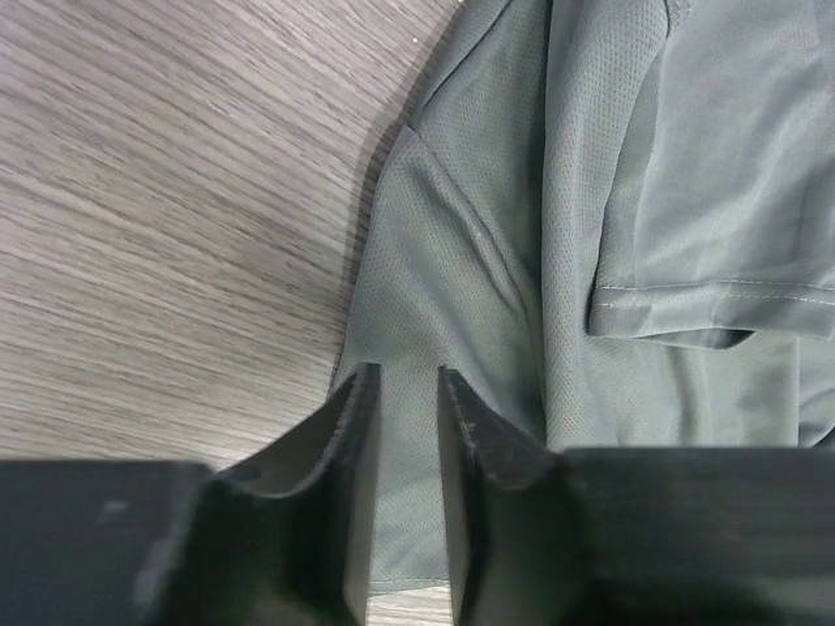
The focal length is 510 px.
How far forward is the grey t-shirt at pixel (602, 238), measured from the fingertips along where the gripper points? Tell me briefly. Approximately 5.8 cm.
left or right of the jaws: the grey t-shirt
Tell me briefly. Right for the grey t-shirt.
